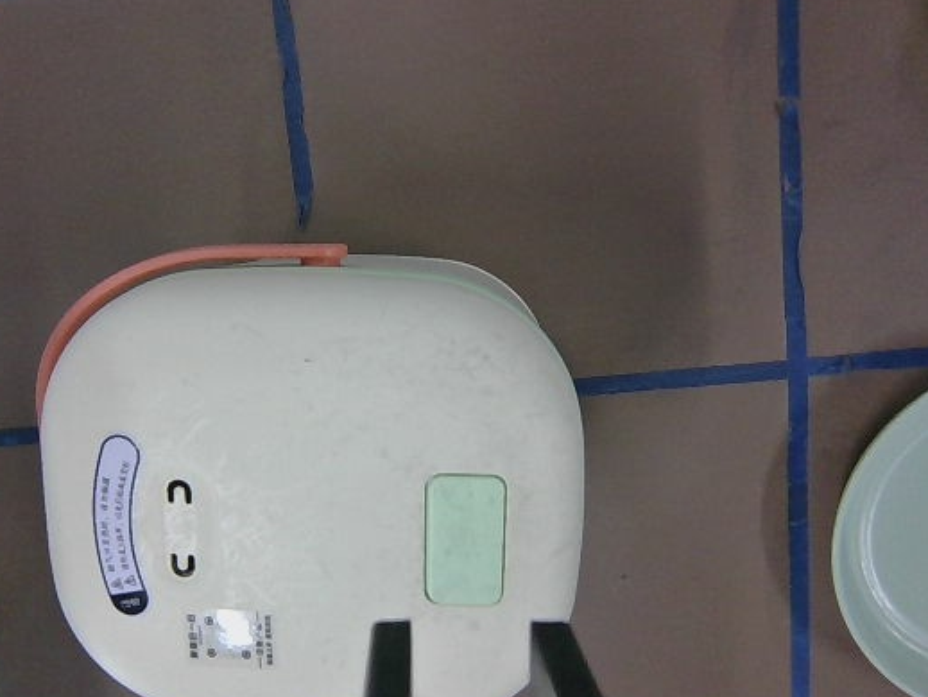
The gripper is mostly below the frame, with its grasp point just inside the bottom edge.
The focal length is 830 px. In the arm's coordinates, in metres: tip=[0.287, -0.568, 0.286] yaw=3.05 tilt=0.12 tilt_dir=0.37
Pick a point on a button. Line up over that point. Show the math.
Button: pixel (466, 506)
Spot straight below the gripper: (484, 509)
Gap right in the picture ~ -0.005 m
Gap up in the picture ~ 0.002 m
Picture right, in the arm's axes = (cos(yaw), sin(yaw)) = (cos(3.05), sin(3.05)) = (-0.996, 0.091)
Picture up, in the arm's axes = (-sin(yaw), cos(yaw)) = (-0.091, -0.996)
Move = gap right * picture right + gap up * picture up = -0.005 * (-0.996, 0.091) + 0.002 * (-0.091, -0.996) = (0.005, -0.002) m
Target = tip + move = (0.287, -0.568) + (0.005, -0.002) = (0.292, -0.570) m
Distance to move = sqrt(0.005**2 + (-0.002)**2) = 0.005 m
Lined up before the move (within 0.02 m)? 0.005 < 0.02, so yes
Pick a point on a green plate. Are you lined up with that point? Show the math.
Green plate: pixel (903, 556)
Spot straight below the gripper: (484, 509)
Gap right in the picture ~ 0.213 m
Gap up in the picture ~ -0.079 m
Picture right, in the arm's axes = (cos(yaw), sin(yaw)) = (cos(3.05), sin(3.05)) = (-0.996, 0.091)
Picture up, in the arm's axes = (-sin(yaw), cos(yaw)) = (-0.091, -0.996)
Move = gap right * picture right + gap up * picture up = 0.213 * (-0.996, 0.091) + (-0.079) * (-0.091, -0.996) = (-0.205, 0.098) m
Target = tip + move = (0.287, -0.568) + (-0.205, 0.098) = (0.082, -0.470) m
Distance to move = sqrt((-0.205)**2 + 0.098**2) = 0.227 m
Lined up (within 0.02 m)? 0.227 >= 0.02, so no
